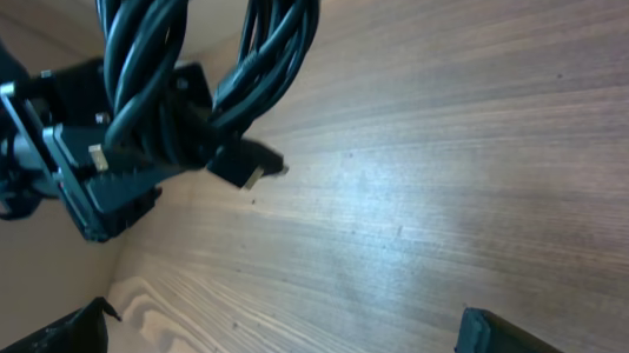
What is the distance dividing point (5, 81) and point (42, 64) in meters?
0.681

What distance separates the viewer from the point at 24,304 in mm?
746

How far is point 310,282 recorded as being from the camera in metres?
0.482

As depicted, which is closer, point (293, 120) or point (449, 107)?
point (449, 107)

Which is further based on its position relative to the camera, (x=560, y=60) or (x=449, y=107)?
(x=449, y=107)

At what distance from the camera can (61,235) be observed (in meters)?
0.800

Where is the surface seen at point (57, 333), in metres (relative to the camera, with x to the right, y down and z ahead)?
(-0.051, 0.031, 0.071)

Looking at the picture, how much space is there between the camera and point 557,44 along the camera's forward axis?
378mm

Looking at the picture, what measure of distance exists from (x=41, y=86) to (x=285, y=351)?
40.2 centimetres

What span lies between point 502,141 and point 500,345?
0.341 m

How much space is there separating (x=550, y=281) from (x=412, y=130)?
20.9cm

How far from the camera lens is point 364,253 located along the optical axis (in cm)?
44.4

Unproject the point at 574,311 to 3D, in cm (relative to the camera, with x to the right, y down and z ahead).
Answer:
(20.1, 10.5, 30.5)

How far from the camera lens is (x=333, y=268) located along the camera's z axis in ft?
1.527

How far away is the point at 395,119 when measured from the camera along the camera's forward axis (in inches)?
18.75

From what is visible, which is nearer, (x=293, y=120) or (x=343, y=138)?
(x=343, y=138)

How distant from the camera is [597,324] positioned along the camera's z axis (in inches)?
11.55

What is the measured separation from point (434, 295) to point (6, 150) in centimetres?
36.8

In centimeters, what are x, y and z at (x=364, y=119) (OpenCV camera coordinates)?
(6.5, -7.5, 51.0)

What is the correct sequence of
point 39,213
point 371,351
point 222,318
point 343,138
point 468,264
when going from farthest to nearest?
1. point 39,213
2. point 222,318
3. point 343,138
4. point 371,351
5. point 468,264

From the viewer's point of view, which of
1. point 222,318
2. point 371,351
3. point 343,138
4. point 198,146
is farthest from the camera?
point 222,318

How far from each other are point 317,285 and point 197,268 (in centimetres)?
28.1

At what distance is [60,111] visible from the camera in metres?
0.203
